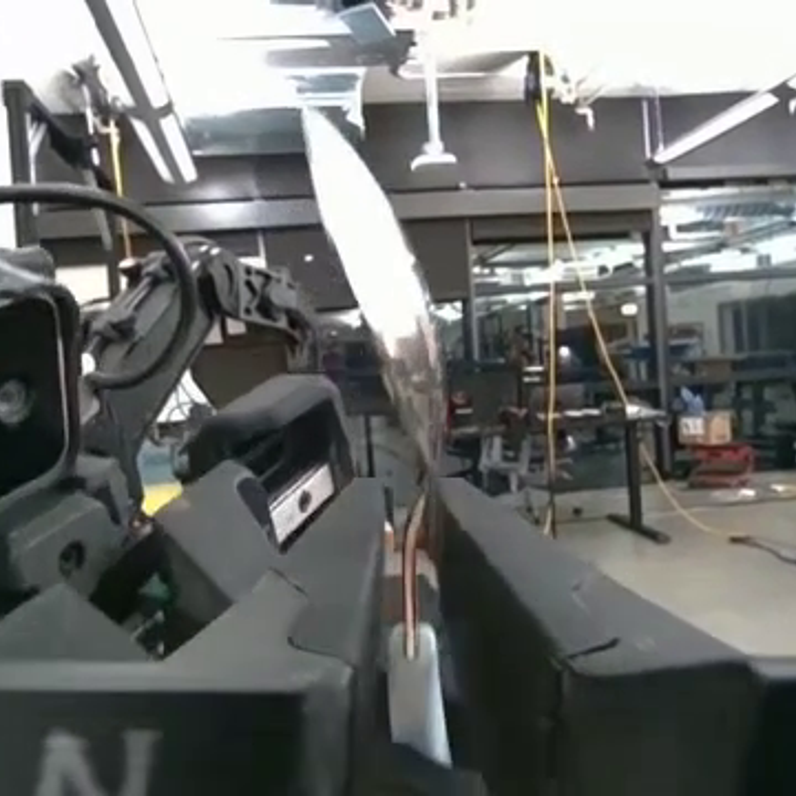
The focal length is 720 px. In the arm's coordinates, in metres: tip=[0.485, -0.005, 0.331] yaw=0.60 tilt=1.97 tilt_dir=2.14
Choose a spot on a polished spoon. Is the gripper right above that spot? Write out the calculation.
Polished spoon: at (370, 244)
Where the gripper would land: (435, 738)
Gap right in the picture ≈ -0.006 m
Gap up in the picture ≈ -0.014 m (measured parallel to the ground, though from here the point appears above the landing spot)
Picture right, in the arm's axes = (cos(yaw), sin(yaw)) = (cos(0.60), sin(0.60)) = (0.825, 0.565)
Picture up, in the arm's axes = (-sin(yaw), cos(yaw)) = (-0.565, 0.825)
Move = gap right × picture right + gap up × picture up = -0.006 × (0.825, 0.565) + (-0.014) × (-0.565, 0.825) = (0.003, -0.015) m
Target = tip + move = (0.485, -0.005) + (0.003, -0.015) = (0.488, -0.020) m
Length of the move = √(0.003² + (-0.015)²) = 0.015 m
Lined up (within 0.02 m)? 0.015 < 0.02, so yes
